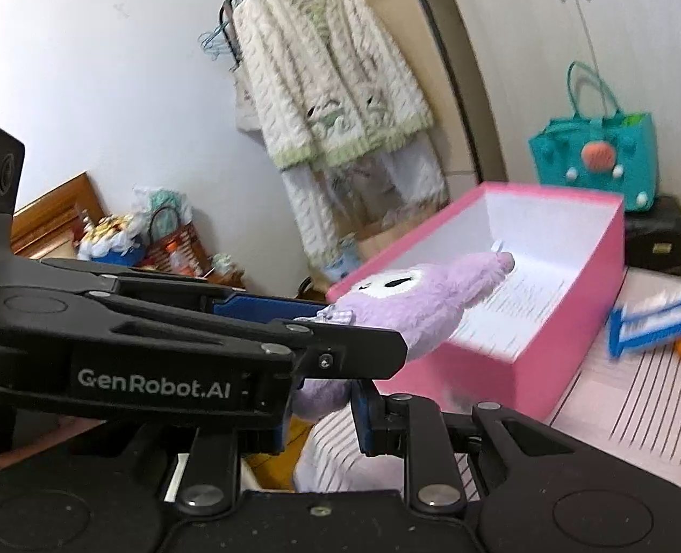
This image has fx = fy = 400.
Query: Estimate how far from the lens pixel x=344, y=80 is. Use centimeters. Roughly is fine.
Result: Maybe 115 centimeters.
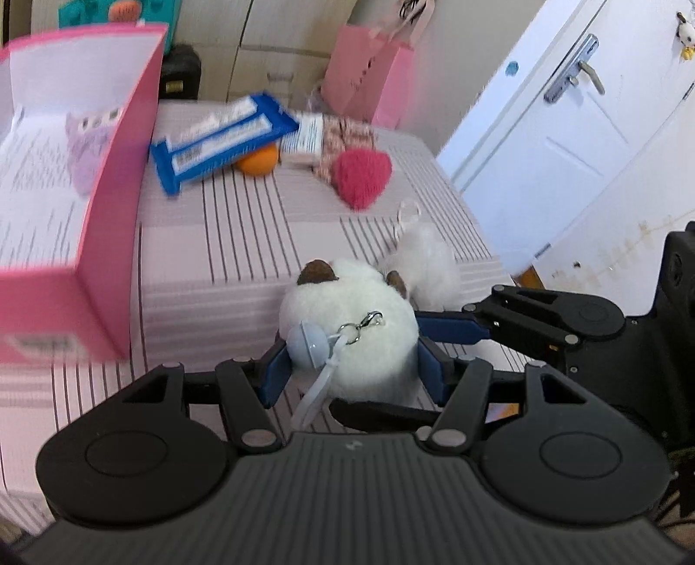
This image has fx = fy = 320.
Query: Estimate how far from the lens pixel x=382, y=262 is. Use centimeters. Roughly is fine.
Result: Maybe 28 centimeters.
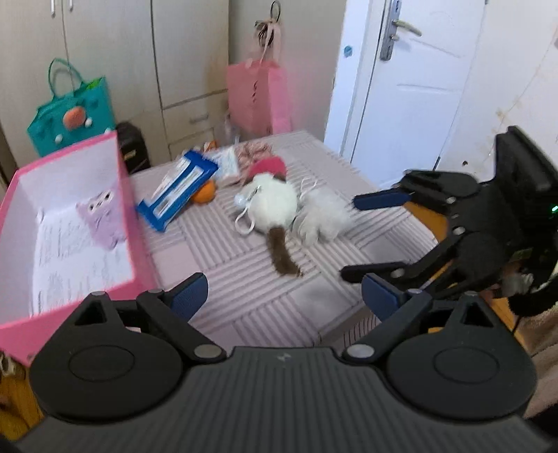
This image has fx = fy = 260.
Query: Estimate how far from the lens pixel x=209, y=138 is. Use centimeters. Roughly is fine.
Result: Maybe 128 centimeters.
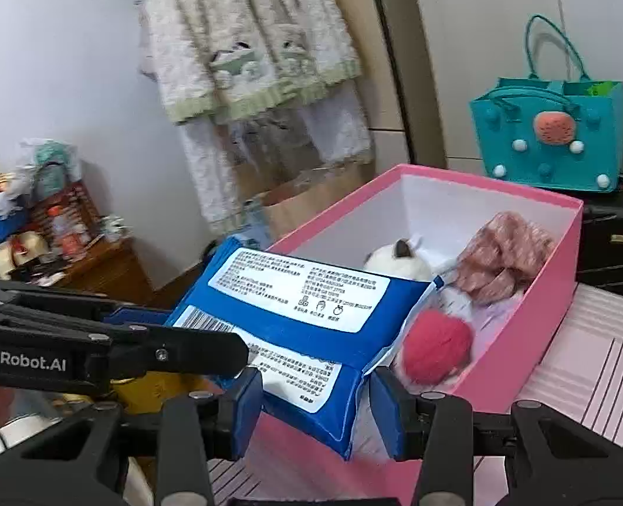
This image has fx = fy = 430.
Query: Estimate how far from the lens pixel x=527, y=278 is. Use centimeters. Roughly is fine.
Result: Maybe 34 centimeters.
